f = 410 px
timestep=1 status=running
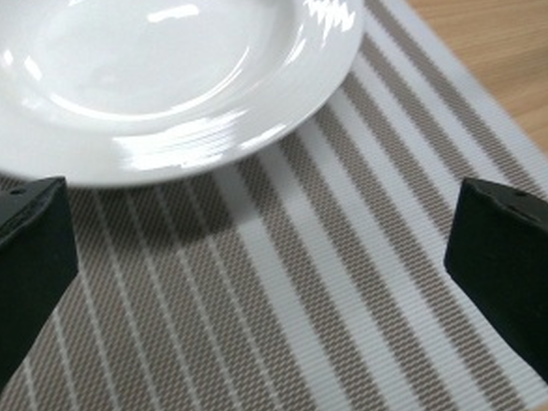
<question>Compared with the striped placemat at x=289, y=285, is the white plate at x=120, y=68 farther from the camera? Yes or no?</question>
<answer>yes</answer>
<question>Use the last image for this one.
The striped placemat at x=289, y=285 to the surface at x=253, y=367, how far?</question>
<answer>approx. 3.3 centimetres</answer>
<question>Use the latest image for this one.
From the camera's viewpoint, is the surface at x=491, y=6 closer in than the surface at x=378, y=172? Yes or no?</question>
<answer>no</answer>
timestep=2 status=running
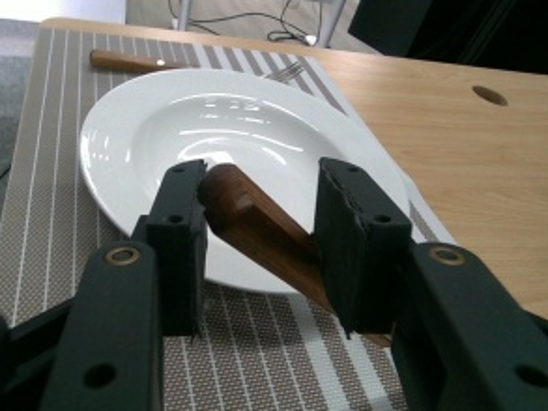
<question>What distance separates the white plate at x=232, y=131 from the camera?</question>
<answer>approx. 31.5 centimetres</answer>
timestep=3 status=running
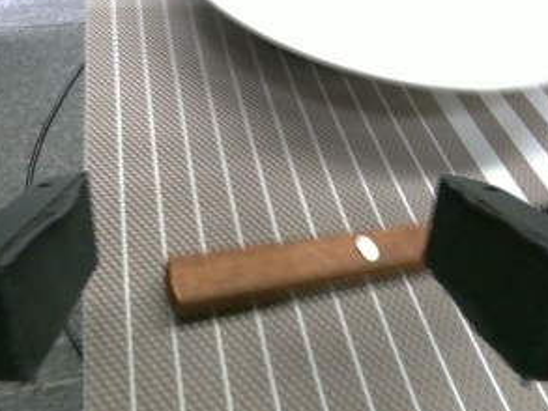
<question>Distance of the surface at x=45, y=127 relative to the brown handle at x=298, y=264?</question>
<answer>approx. 103.0 centimetres</answer>
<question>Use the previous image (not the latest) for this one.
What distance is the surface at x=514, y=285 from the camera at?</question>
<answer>approx. 30.3 centimetres</answer>
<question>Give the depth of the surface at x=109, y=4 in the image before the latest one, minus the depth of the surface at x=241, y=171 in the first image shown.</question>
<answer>139.2 centimetres</answer>
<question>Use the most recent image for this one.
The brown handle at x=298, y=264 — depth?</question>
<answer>approx. 12.5 centimetres</answer>
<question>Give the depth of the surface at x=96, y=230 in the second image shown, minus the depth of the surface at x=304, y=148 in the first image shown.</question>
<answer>3.6 centimetres</answer>
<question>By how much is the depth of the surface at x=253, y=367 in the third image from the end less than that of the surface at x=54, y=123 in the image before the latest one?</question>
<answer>13.5 centimetres</answer>
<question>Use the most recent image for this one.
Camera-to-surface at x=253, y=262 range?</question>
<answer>approx. 12.3 centimetres</answer>
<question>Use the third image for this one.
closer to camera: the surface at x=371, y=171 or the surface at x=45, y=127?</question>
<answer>the surface at x=371, y=171</answer>
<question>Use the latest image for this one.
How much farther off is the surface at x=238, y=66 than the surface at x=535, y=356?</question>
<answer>approx. 11.2 centimetres</answer>
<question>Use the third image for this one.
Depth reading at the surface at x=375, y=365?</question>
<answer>approx. 12.2 centimetres</answer>
